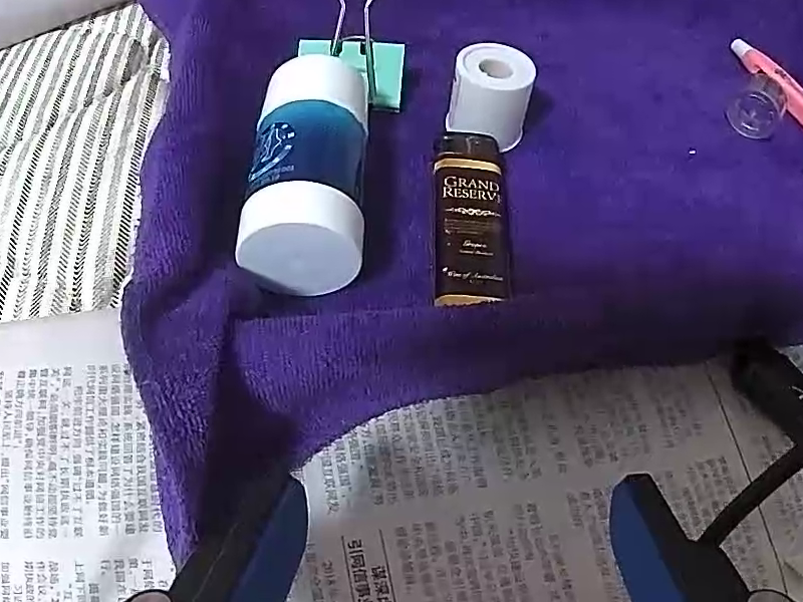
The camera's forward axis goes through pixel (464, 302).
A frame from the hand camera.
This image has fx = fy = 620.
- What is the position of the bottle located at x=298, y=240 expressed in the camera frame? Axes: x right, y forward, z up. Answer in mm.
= (-42, 158, 23)
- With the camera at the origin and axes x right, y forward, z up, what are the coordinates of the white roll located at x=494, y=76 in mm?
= (13, 212, 92)
